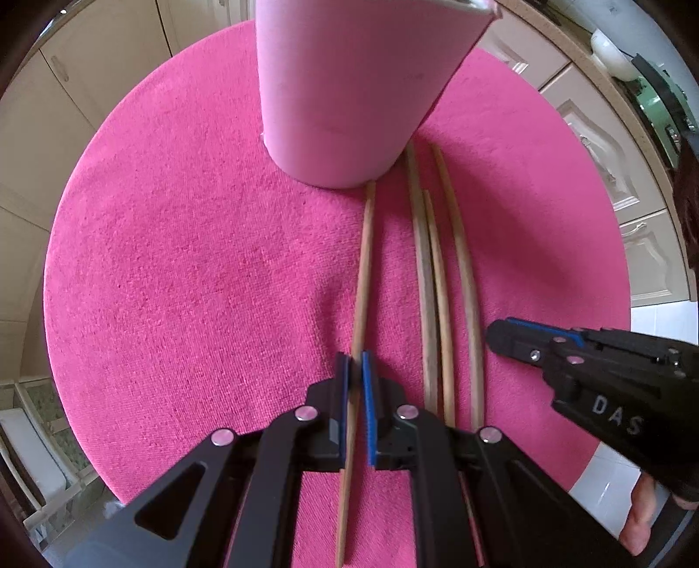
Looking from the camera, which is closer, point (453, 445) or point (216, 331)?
point (453, 445)

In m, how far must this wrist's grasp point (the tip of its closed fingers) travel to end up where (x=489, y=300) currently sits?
0.083

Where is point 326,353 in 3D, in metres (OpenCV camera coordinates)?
(-0.011, 0.027, 0.114)

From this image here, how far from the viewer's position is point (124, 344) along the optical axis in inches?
3.73

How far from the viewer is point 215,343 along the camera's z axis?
0.346 ft

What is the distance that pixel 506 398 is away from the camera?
0.129 m

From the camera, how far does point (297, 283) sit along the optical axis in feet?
0.379

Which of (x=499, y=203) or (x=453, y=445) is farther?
(x=499, y=203)

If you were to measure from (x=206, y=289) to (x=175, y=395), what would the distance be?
0.172ft

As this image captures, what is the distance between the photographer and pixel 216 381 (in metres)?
0.103

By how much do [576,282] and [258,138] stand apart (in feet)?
0.783

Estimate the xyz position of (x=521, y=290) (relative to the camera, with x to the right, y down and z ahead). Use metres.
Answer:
(0.104, -0.001, 0.141)

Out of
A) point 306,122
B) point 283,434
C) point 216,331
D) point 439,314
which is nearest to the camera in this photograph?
point 283,434

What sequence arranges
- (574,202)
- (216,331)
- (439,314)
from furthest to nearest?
(574,202) > (439,314) > (216,331)

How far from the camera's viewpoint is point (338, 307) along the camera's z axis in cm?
11.9

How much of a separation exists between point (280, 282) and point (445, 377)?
9.0cm

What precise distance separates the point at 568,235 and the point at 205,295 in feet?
0.813

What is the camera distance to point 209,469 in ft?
0.159

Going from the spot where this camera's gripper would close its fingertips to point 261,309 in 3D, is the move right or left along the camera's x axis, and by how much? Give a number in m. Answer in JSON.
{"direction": "left", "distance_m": 0.039}

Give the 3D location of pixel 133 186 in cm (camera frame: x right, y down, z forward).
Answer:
(-12.1, -5.8, 10.4)

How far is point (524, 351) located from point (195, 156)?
189mm

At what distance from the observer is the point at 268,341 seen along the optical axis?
11.0 centimetres

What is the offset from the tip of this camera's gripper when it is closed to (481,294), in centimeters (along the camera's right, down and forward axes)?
(7.1, -3.3, 0.4)

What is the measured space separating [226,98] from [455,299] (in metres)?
0.181

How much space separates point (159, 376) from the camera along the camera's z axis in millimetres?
98

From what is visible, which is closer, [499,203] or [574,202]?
[499,203]

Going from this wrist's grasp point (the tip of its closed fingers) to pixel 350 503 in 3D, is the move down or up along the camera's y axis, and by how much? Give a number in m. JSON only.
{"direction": "down", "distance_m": 0.073}
